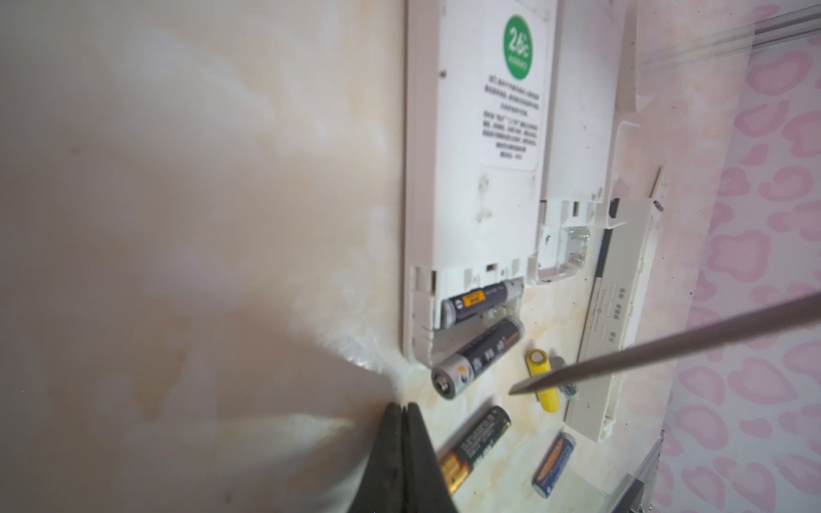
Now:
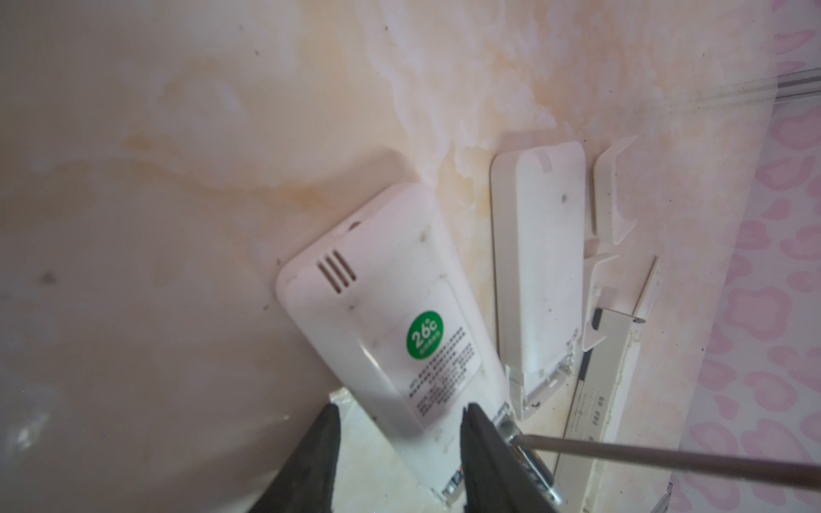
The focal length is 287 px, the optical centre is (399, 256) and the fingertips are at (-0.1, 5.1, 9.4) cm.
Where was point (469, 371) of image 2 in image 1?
[525, 163]
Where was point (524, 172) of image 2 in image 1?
out of view
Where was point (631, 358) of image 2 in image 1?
[651, 247]
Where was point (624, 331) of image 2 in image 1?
[645, 213]
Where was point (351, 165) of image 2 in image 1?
out of view
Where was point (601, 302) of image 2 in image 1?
[617, 191]
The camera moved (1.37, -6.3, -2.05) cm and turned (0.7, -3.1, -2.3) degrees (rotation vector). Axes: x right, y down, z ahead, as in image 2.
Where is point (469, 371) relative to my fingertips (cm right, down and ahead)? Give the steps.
Match in image 1: (525, 163)
Lens distortion: small
Corrected for the turn = (525, 163) rotated by (-0.7, 3.1, 2.3) degrees = (547, 170)
Parallax in y = 170 - 371 = -201 px
Pixels from centre = 170 - 256 = -86 px
Depth = (focal length * move down - pixels from centre * move ahead) / parallax = (287 * (-6.3) - (-86) * (-2.05)) / (-201) = (-1808.1 - 176.3) / (-201) = -1984.4 / (-201) = 9.9 cm
Right of the camera ≈ 2.4 cm
Down from the camera ≈ 3.7 cm
Offset = (right, down, depth) - fingertips = (2.4, 3.7, 9.9) - (-0.1, 5.1, 9.4) = (2.5, -1.4, 0.5) cm
Would the fingertips close on that exact spot? maybe
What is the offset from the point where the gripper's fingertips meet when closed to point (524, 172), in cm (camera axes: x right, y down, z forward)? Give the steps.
Match in image 1: out of view, so can't triangulate
Depth ≈ 11.0 cm
Right of the camera ≈ 4.8 cm
Down from the camera ≈ -3.0 cm
Offset = (right, down, depth) - fingertips = (4.8, -3.0, 11.0) - (-0.1, 5.1, 9.4) = (4.9, -8.1, 1.6) cm
Would the fingertips close on that exact spot? no
